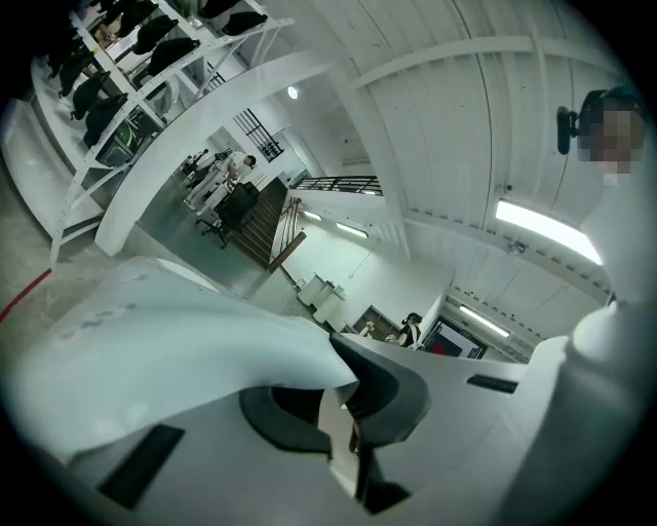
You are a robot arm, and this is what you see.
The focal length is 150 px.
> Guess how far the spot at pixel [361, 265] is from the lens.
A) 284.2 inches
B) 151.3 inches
B
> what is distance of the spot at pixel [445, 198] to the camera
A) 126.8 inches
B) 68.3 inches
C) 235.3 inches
B
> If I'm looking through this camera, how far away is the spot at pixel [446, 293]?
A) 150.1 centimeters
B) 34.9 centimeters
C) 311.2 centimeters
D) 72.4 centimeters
C
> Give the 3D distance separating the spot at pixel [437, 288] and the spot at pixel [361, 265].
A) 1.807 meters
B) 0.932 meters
A
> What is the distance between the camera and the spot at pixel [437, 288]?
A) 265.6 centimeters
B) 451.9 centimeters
A
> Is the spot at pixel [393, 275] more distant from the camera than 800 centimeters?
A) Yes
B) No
B
